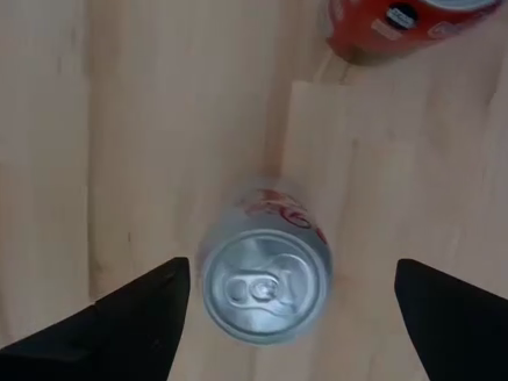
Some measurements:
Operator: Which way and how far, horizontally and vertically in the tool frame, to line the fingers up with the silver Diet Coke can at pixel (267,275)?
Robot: left 0.8 centimetres, down 2.4 centimetres
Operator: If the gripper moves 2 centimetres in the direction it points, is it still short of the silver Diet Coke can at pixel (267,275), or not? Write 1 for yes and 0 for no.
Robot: 1
